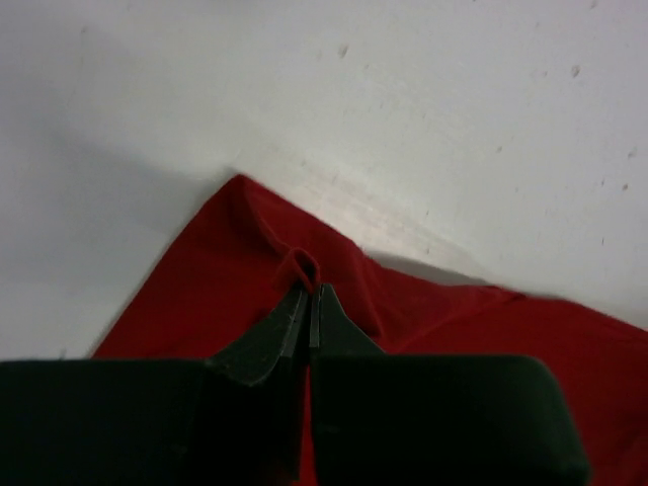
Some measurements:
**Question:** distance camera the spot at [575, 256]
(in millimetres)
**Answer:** Approximately 309 mm.

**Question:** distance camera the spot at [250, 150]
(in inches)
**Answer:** Approximately 9.1 in.

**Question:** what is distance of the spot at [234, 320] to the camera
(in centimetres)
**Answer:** Approximately 24.4 cm.

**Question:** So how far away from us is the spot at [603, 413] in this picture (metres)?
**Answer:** Approximately 0.355 m.

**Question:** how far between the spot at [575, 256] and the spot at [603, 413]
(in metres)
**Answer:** Approximately 0.165 m.

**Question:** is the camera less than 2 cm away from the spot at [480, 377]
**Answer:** No.

